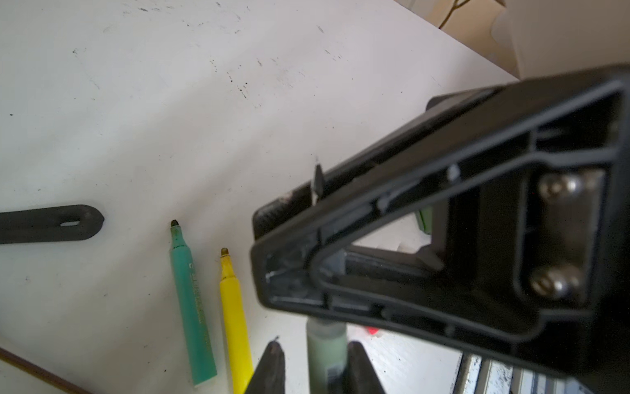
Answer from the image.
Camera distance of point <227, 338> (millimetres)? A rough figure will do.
200

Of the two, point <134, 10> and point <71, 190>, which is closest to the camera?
point <71, 190>

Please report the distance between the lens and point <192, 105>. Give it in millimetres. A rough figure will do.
293

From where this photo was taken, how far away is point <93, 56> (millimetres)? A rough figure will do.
294

